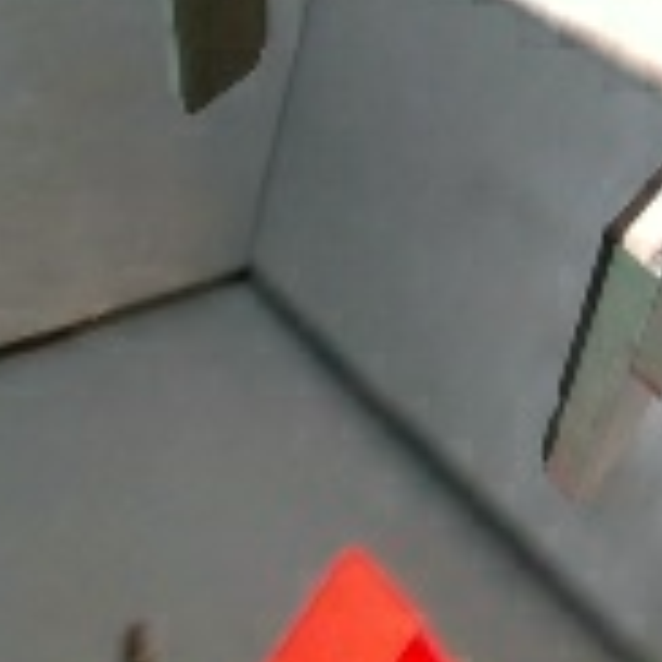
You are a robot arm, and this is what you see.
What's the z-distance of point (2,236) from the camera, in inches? 17.1 inches
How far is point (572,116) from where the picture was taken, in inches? 19.2 inches
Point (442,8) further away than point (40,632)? yes
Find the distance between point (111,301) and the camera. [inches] 18.5 inches
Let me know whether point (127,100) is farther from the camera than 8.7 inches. yes
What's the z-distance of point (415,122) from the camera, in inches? 20.6 inches
